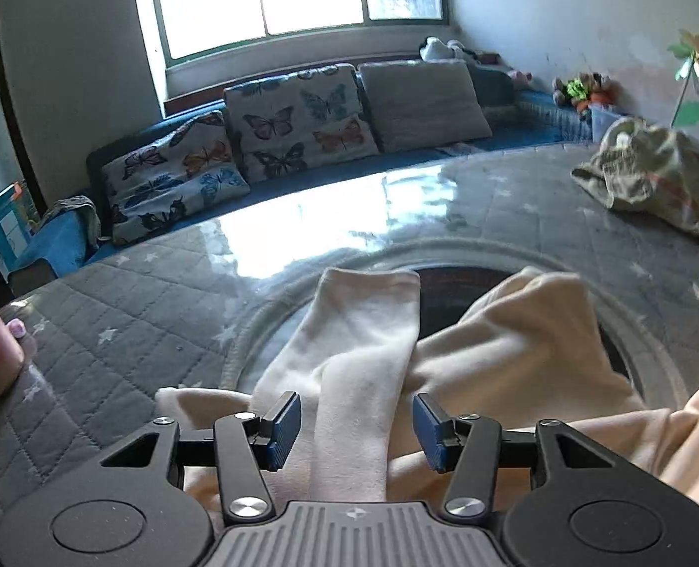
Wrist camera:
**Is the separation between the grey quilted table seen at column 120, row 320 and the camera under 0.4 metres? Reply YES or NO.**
YES

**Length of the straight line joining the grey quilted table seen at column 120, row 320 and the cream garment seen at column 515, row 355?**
0.33 metres

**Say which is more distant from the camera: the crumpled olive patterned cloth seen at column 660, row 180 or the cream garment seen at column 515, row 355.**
The crumpled olive patterned cloth

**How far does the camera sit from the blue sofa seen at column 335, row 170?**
1.50 metres

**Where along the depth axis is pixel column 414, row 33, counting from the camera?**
2.21 metres

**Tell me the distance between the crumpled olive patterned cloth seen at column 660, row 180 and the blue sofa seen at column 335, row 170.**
1.30 metres

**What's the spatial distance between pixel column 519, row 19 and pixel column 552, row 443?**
2.51 metres

